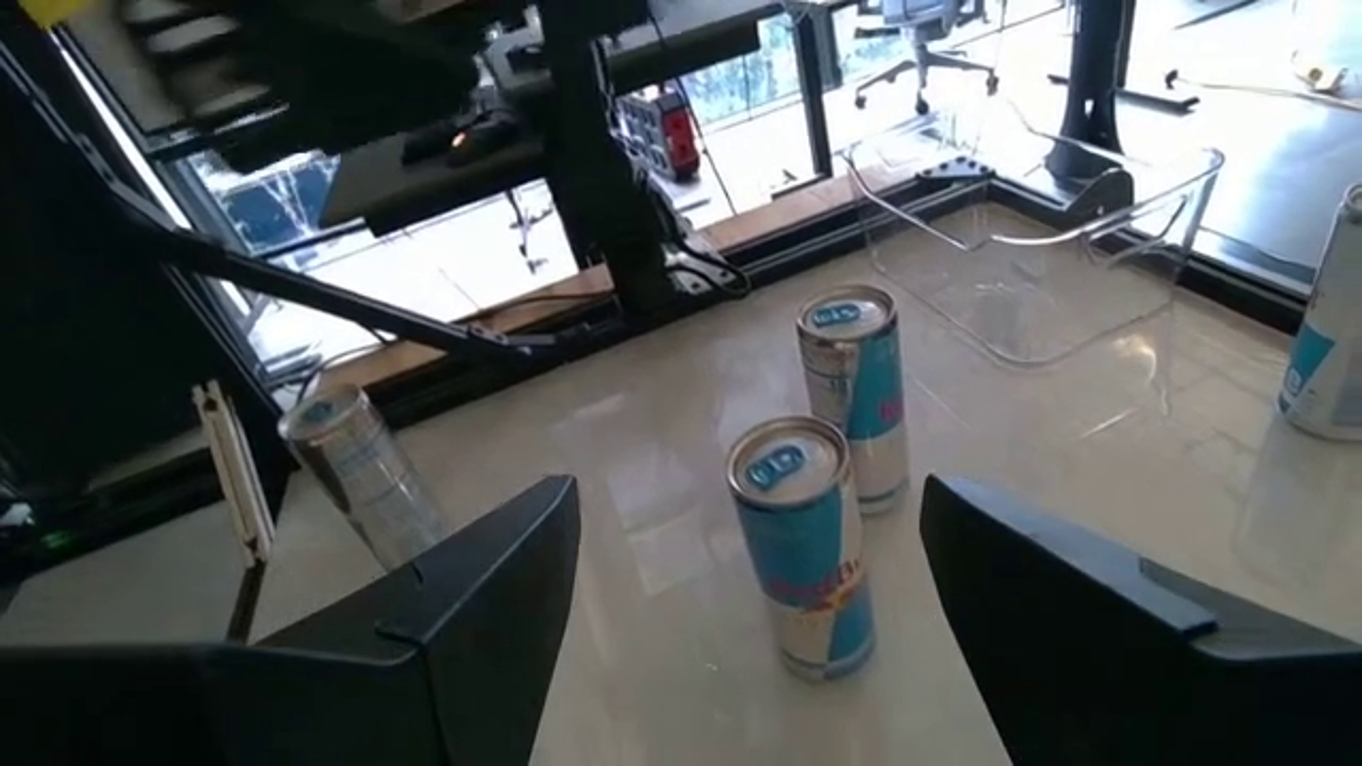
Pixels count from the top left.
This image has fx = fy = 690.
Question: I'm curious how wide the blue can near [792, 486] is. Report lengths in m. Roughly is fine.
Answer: That'd be about 0.05 m.

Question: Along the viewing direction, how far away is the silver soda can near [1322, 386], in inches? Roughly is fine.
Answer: That's 15 in.

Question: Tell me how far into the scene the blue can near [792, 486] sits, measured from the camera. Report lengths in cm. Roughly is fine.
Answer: About 28 cm.

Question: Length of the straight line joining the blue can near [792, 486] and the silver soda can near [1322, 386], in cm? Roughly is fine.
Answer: That's roughly 32 cm.

